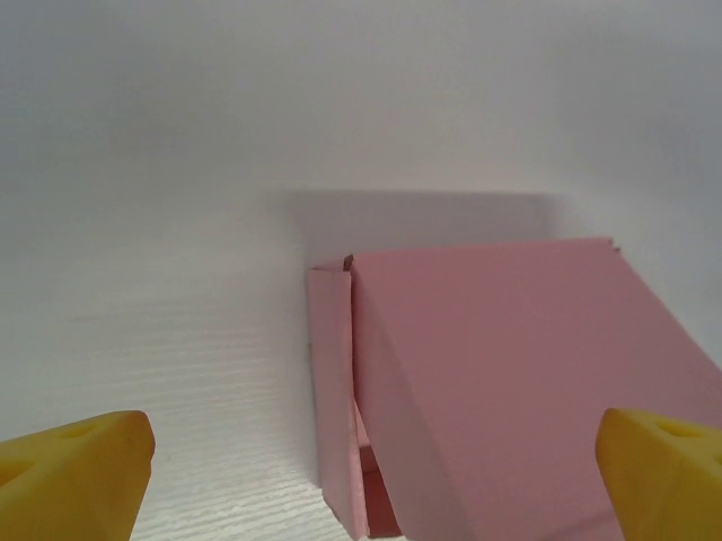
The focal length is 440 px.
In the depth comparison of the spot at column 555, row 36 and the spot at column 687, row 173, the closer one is the spot at column 555, row 36.
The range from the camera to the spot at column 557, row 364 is 157 mm.
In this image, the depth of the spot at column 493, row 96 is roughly 235 mm.
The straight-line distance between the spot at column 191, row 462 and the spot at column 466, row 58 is 229 mm.
